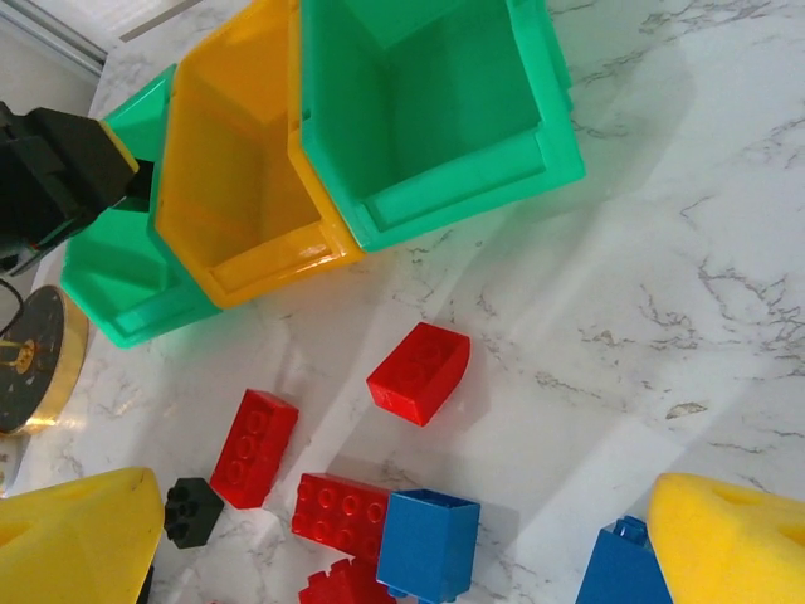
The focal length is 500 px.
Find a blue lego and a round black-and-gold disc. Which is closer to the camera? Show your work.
Blue lego: pixel (432, 527), depth ≈ 20.9 cm
Round black-and-gold disc: pixel (43, 349), depth ≈ 48.4 cm
Compare the depths: 20.9 < 48.4
Closer to the camera: blue lego
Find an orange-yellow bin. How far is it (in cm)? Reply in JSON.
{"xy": [239, 217], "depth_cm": 35.6}
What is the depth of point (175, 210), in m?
0.310
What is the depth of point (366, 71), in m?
0.316
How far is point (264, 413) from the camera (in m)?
0.299
